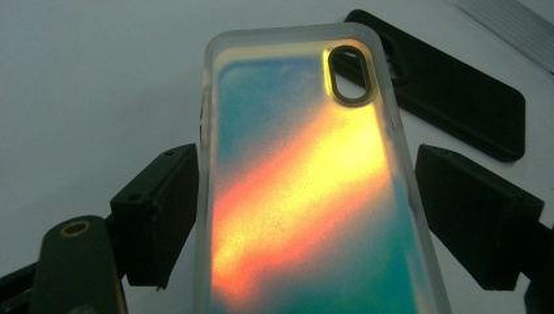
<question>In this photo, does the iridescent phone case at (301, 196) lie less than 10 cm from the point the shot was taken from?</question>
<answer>yes</answer>
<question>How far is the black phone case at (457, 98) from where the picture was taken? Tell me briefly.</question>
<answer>Roughly 22 cm.</answer>
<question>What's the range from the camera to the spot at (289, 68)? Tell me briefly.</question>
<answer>Approximately 10 cm.</answer>
